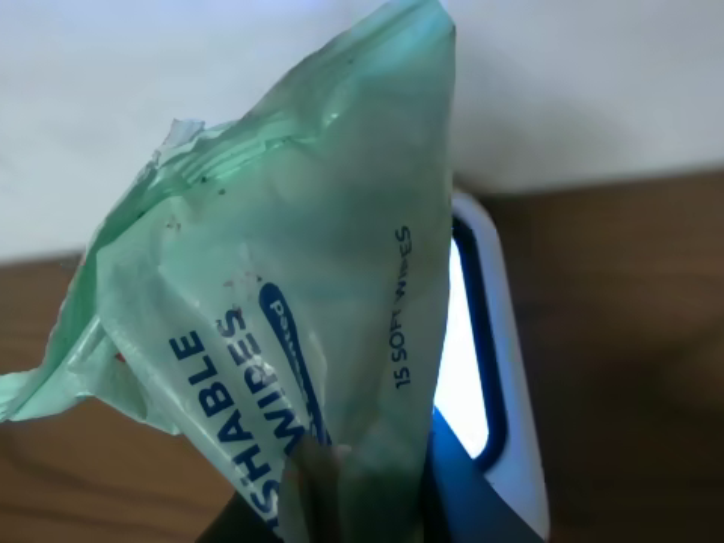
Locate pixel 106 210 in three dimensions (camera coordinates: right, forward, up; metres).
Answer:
(-0.135, 0.252, 0.032)

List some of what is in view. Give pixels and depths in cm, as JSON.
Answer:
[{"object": "scanner", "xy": [478, 362], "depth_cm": 14.9}]

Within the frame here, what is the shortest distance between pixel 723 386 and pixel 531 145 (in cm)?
12.7

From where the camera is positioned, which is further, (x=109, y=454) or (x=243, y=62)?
(x=109, y=454)

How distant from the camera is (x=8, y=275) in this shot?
301mm

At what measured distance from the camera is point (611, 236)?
0.244 metres

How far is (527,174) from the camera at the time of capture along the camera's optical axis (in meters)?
0.237

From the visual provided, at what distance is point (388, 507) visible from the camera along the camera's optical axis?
0.068 m

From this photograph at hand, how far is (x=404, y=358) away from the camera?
2.92 inches

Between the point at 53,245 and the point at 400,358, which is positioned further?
the point at 53,245

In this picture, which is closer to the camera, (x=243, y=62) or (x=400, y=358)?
(x=400, y=358)

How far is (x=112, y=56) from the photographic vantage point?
173 millimetres

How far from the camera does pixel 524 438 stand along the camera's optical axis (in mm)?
144

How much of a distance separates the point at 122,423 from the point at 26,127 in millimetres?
145

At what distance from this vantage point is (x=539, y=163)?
9.07 inches

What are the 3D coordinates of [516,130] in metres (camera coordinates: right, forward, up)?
(0.066, 0.211, 0.061)

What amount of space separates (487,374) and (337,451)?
9.2 centimetres

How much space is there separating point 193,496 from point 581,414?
0.174 m
